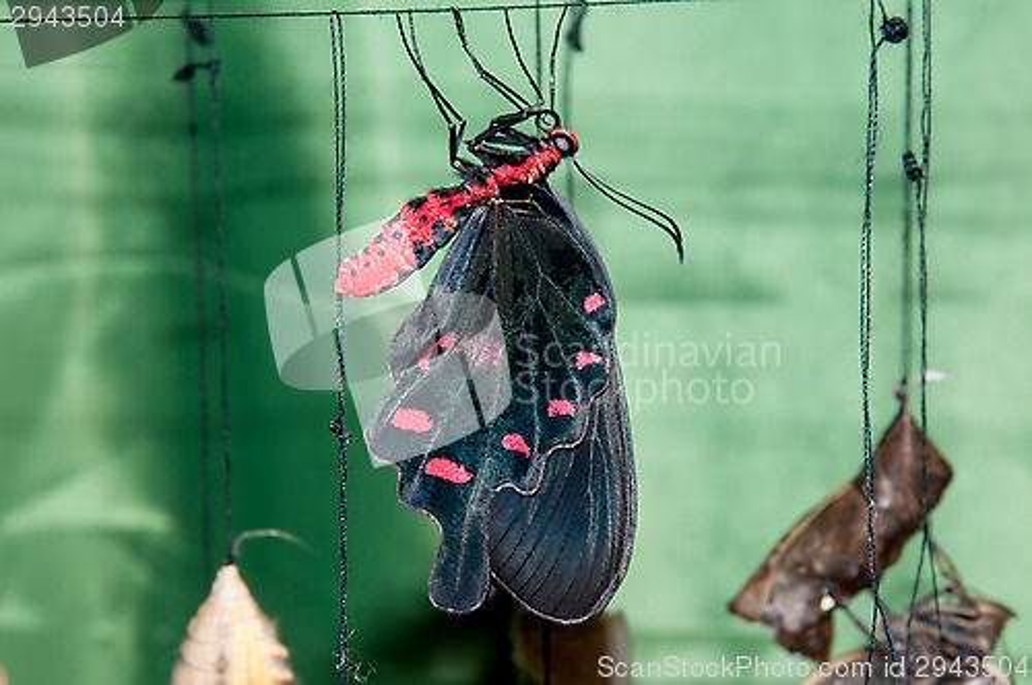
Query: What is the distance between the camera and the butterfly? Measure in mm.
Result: It's roughly 197 mm from the lens.
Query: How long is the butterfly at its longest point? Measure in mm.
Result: close to 58 mm
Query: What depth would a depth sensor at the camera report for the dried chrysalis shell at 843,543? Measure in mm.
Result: That's 243 mm.
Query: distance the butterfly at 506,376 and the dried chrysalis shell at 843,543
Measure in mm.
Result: Just about 64 mm.
